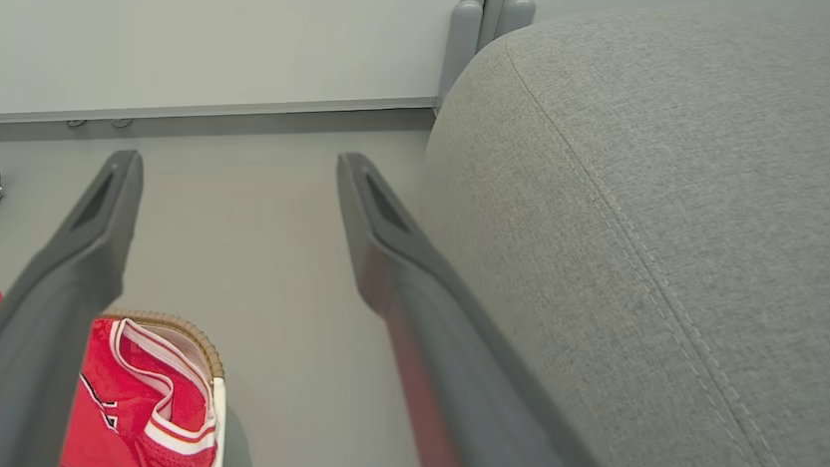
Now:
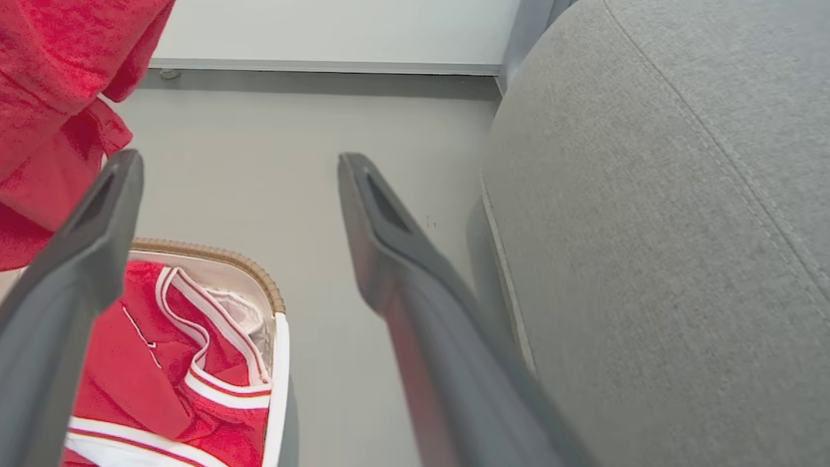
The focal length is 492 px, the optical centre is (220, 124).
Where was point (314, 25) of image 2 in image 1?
[255, 68]
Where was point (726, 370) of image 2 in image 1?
[616, 428]
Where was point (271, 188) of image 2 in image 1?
[222, 233]
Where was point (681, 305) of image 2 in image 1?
[576, 360]
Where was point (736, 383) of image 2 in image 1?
[625, 441]
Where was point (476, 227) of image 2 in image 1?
hidden
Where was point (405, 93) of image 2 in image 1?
[351, 127]
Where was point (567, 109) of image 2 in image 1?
[476, 156]
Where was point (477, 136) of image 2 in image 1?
[420, 166]
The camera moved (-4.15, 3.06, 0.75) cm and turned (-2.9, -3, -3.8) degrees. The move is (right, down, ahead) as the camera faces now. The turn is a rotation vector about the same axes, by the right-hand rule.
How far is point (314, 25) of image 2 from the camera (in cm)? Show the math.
Same point in image 1: (255, 68)
Lens distortion: small
With the camera's turn undone = (255, 68) rotated by (2.9, 3, 3.8) degrees = (286, 46)
Disparity in x = 286 - 314 = -28 px
Pixels from centre = 286 - 220 = 66 px
Depth = (focal length * move right - pixels from centre * move ahead) / disparity = (492 * (-4.15) - 66 * 0.75) / (-28) = (-2041.8 - 49.5) / (-28) = -2091.3 / (-28) = 74.7 cm
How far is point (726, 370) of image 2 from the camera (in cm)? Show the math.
Same point in image 1: (616, 428)
Lens distortion: too large to triangulate
Estimated depth: about 20.5 cm
